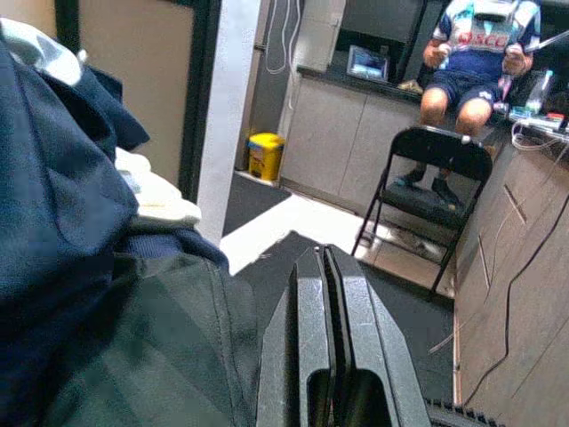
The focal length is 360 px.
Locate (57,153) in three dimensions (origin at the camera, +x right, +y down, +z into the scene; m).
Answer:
(-0.088, -0.021, 0.139)

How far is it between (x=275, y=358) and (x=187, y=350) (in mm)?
93

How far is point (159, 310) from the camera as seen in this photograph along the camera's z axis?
0.16 m

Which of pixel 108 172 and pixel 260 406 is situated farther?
pixel 108 172

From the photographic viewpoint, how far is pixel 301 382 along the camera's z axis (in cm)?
6.4

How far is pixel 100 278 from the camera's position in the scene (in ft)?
0.48

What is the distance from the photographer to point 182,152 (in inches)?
39.51

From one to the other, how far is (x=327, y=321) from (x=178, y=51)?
972mm

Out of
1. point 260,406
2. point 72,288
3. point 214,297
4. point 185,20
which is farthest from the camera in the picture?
point 185,20

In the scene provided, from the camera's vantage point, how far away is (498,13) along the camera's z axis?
1.47 metres

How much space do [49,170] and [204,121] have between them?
0.91 meters

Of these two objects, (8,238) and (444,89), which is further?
(444,89)

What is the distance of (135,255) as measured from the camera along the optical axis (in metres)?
0.19

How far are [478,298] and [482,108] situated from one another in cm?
74.3

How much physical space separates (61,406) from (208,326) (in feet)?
0.19

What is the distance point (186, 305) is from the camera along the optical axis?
0.17m

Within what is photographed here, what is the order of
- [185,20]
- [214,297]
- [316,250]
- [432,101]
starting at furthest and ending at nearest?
[432,101]
[185,20]
[214,297]
[316,250]

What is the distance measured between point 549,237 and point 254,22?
96.0 cm

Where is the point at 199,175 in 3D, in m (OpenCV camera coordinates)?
(-0.249, -0.094, 1.048)

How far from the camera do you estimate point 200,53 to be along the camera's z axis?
0.93m

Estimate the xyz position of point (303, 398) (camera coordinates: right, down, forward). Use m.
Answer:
(0.003, 0.033, 0.062)

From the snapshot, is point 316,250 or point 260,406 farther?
point 316,250

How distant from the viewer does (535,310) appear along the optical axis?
0.79m
